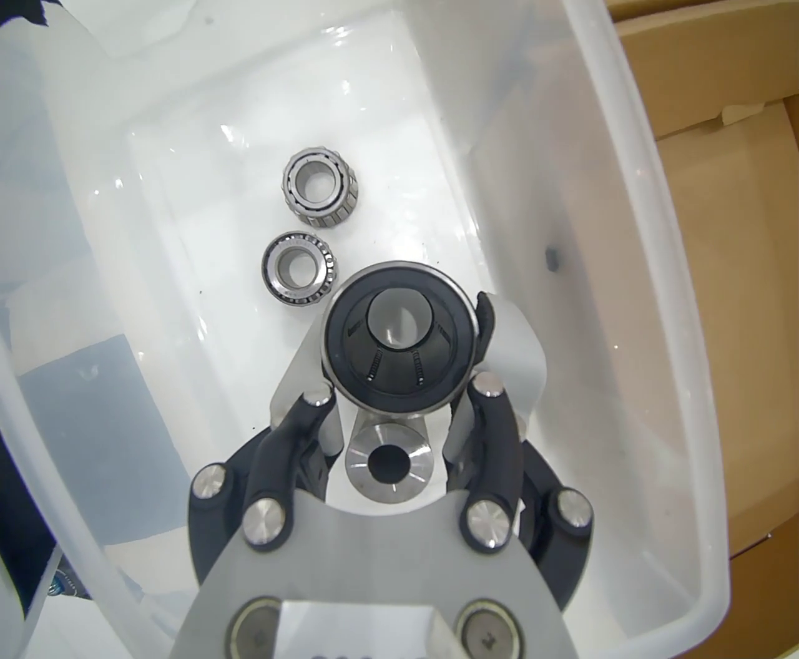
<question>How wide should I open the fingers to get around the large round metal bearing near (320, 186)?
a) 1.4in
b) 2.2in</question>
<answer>a</answer>
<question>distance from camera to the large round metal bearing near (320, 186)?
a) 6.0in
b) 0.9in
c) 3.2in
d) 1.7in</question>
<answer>a</answer>
